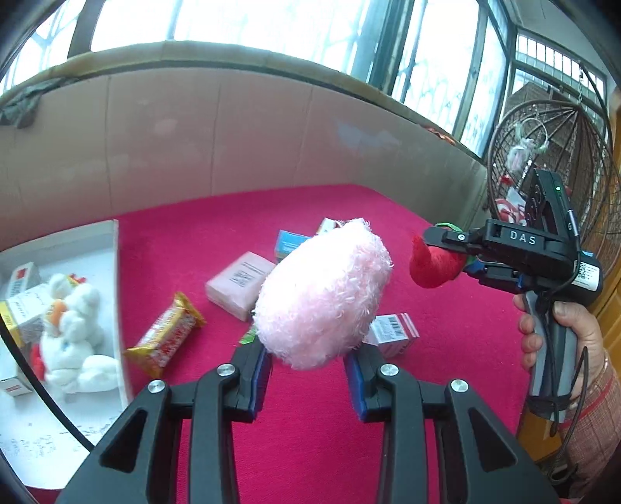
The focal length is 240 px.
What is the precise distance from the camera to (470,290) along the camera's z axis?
35.7cm

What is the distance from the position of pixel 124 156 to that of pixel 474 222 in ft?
7.30

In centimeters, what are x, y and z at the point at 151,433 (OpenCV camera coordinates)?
(-4.4, 4.9, 4.4)

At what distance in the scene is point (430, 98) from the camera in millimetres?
921

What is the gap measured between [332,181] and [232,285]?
1.542ft

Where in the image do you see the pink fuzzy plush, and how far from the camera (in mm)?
[321,294], 79 mm

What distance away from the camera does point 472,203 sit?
5.360ft

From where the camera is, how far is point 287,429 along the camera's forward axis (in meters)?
0.15

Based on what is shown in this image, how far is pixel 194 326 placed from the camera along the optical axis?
0.670 ft

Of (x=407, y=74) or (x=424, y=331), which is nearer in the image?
(x=424, y=331)

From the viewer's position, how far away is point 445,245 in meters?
0.19

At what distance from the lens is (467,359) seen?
0.761 ft

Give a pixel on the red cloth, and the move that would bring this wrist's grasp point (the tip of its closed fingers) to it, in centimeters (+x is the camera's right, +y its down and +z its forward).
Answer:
(310, 445), offset (0.3, 10.5, 1.2)

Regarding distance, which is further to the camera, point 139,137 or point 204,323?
point 139,137

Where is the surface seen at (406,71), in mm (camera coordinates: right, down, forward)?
(410, -789, 693)

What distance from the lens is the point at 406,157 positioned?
0.75 meters

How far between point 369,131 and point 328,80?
0.18m

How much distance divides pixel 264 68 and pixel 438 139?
2.604 ft

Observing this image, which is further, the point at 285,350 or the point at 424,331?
the point at 424,331
